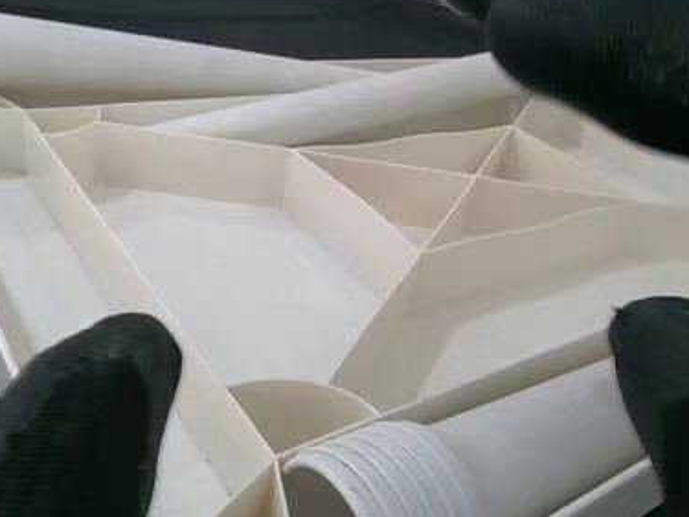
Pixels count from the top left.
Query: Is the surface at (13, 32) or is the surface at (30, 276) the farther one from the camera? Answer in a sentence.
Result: It's the surface at (13, 32).
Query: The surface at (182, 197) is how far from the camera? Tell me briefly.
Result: 0.361 meters, roughly.
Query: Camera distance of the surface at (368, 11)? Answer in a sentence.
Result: It's roughly 0.852 meters from the lens.
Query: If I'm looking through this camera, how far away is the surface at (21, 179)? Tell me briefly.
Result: Around 0.348 meters.
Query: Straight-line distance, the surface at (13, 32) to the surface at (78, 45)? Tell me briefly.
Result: 0.033 meters or so.
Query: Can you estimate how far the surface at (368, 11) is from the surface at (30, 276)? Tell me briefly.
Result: Around 0.653 meters, point to point.
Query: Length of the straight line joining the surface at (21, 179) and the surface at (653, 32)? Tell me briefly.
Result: Looks like 0.322 meters.
